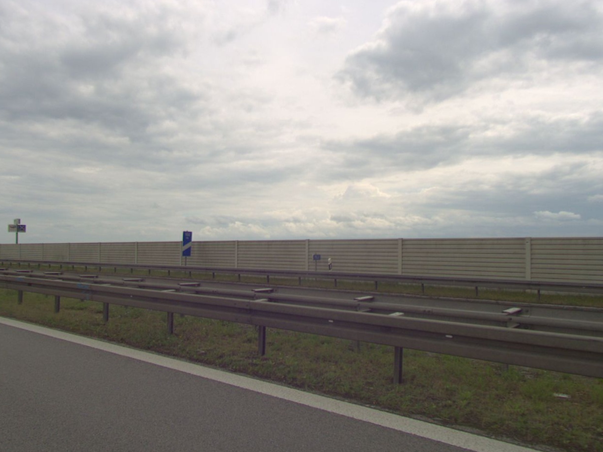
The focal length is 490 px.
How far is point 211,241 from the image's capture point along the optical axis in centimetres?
2882

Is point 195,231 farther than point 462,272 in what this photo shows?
Yes

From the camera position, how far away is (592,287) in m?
15.5

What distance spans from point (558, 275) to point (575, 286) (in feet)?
6.32

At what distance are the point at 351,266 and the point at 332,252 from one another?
3.99 ft

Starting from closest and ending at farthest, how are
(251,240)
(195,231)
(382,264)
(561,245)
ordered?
(561,245), (382,264), (251,240), (195,231)

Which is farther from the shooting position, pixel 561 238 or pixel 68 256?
pixel 68 256

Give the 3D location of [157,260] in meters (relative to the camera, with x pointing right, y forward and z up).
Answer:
(-9.58, 31.92, -2.24)

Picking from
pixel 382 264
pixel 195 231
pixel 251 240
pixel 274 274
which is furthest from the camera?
pixel 195 231

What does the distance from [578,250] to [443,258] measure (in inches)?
184

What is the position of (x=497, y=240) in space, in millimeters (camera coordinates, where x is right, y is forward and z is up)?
(7300, 19014, -524)

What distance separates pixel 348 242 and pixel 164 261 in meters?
14.0

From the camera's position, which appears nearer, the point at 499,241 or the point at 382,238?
the point at 499,241

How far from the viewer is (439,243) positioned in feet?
66.7

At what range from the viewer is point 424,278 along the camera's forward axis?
18.8 m

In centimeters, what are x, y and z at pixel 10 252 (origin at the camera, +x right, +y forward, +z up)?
(-2914, 4690, -253)

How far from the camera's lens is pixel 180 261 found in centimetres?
3042

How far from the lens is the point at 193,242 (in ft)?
97.1

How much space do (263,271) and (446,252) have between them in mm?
8469

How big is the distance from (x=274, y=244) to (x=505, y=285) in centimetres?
1201

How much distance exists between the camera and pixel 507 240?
1874cm

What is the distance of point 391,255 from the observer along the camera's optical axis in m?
21.6

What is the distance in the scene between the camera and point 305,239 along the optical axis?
2433 cm
